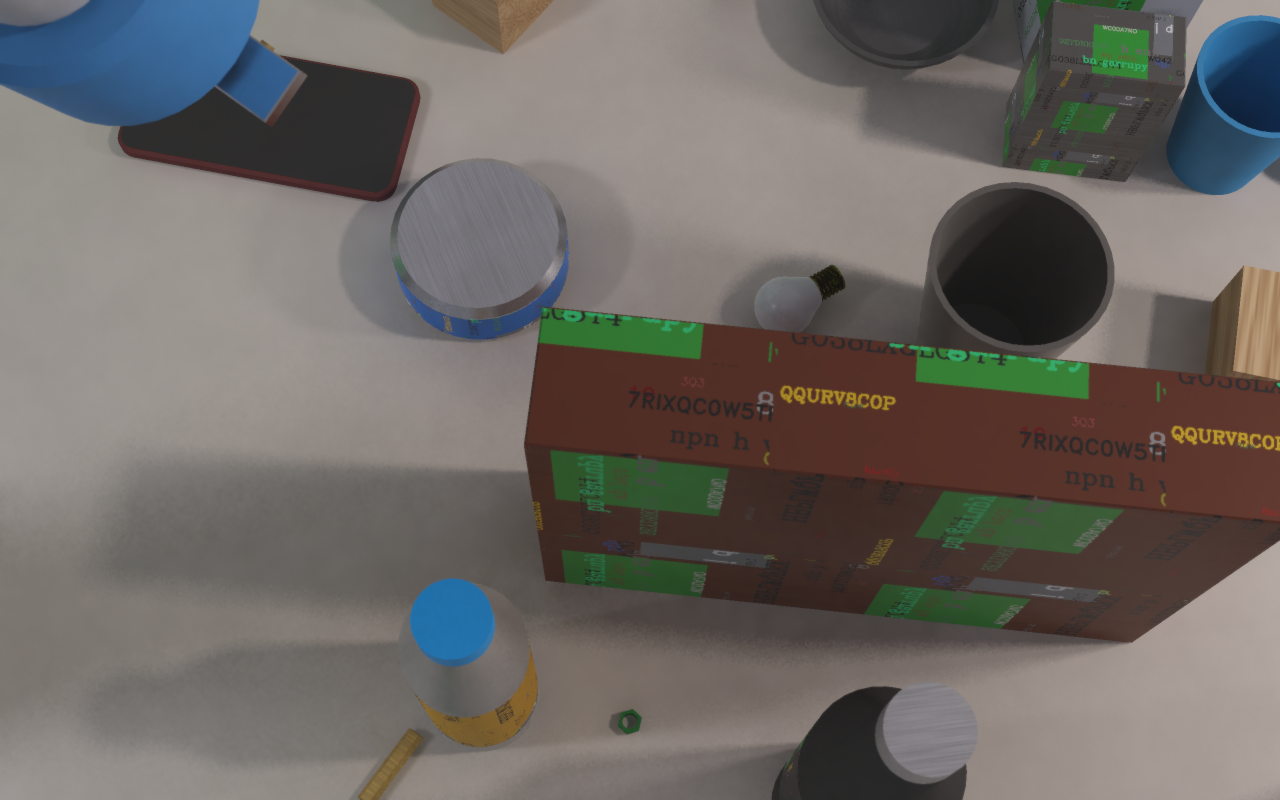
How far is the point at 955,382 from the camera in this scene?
0.599m

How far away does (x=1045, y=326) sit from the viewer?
2.601 feet

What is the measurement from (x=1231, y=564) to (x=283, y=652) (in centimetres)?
41.2

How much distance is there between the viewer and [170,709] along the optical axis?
0.758 metres

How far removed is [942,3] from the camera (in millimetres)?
884

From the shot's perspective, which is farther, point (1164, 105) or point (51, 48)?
point (1164, 105)

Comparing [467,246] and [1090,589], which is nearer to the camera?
[1090,589]

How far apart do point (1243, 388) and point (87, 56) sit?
40.7cm

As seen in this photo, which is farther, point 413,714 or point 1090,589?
point 413,714

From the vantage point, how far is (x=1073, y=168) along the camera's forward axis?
2.781 feet

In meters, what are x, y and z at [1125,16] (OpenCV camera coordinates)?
(0.224, -0.177, 0.776)

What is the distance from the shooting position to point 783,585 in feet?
2.429

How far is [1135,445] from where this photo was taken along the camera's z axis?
0.592 metres

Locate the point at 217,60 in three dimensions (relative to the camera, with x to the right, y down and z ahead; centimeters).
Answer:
(-11.2, -9.0, 44.6)

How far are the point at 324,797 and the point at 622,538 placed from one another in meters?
0.186

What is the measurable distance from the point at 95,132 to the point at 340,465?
0.223 meters

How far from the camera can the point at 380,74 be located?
86.0 centimetres
